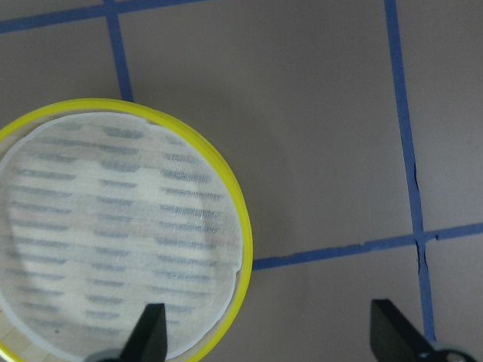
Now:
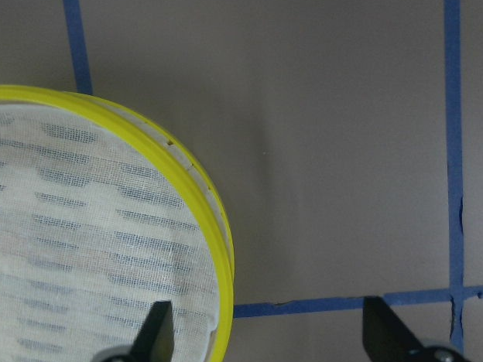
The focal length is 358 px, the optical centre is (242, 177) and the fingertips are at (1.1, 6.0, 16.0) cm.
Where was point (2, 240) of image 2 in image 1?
[74, 218]
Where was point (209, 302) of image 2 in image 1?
[232, 252]
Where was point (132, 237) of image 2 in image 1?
[173, 208]
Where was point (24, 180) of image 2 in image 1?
[90, 170]
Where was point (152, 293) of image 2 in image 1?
[189, 250]
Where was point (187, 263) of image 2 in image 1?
[214, 224]
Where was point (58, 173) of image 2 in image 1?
[116, 163]
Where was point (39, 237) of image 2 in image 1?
[103, 213]
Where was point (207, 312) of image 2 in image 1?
[231, 260]
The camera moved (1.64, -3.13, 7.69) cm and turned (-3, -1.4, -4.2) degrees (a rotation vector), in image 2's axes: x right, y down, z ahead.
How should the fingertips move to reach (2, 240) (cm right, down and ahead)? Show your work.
In image 1: (74, 218)
Lens distortion: small
Corrected for the turn = (74, 218) rotated by (3, 1.4, 4.2) degrees = (83, 187)
Shift in x = 83 - 2 = 81 px
Pixels from centre = 83 - 242 = -159 px
Depth = (focal length * move right - pixels from centre * move ahead) / shift = (358 * 1.64 - (-159) * 7.69) / 81 = (587.12 - (-1222.71)) / 81 = 1809.83 / 81 = 22.3 cm
Right of the camera = (x - centre x) * depth / focal length = (2 - 242) * 22.3 / 358 = -14.9 cm
Down from the camera = (y - centre y) * depth / focal length = (240 - 177) * 22.3 / 358 = 3.9 cm
From the fingertips = (right, down, depth) - fingertips = (-14.9, 3.9, 22.3) - (1.1, 6.0, 16.0) = (-16.0, -2.1, 6.3) cm
Between the fingers? no
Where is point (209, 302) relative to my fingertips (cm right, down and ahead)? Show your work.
In image 1: (232, 252)
Lens distortion: small
Corrected for the turn = (232, 252) rotated by (3, 1.4, 4.2) degrees = (236, 232)
Shift in y = 232 - 302 = -70 px
Pixels from centre = 232 - 177 = 55 px
Depth = (focal length * move down - pixels from centre * move ahead) / shift = (358 * (-3.13) - 55 * 7.69) / (-70) = (-1120.54 - 422.95) / (-70) = -1543.49 / (-70) = 22.0 cm
Right of the camera = (x - centre x) * depth / focal length = (209 - 242) * 22.0 / 358 = -2.0 cm
Down from the camera = (y - centre y) * depth / focal length = (302 - 177) * 22.0 / 358 = 7.7 cm
From the fingertips = (right, down, depth) - fingertips = (-2.0, 7.7, 22.0) - (1.1, 6.0, 16.0) = (-3.1, 1.7, 6.0) cm
Between the fingers? no
